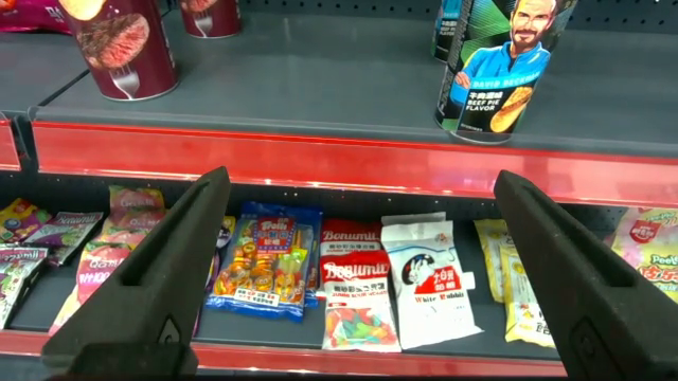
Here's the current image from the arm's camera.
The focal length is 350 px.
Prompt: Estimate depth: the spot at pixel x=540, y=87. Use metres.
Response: ~0.338m

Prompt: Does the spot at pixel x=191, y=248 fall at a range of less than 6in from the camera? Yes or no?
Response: yes

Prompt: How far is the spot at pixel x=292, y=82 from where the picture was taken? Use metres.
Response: ~0.324m

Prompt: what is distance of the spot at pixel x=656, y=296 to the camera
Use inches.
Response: ~3.0in

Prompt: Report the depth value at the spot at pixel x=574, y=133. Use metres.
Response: ~0.276m

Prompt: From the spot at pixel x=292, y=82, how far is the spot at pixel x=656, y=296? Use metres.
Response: ~0.301m

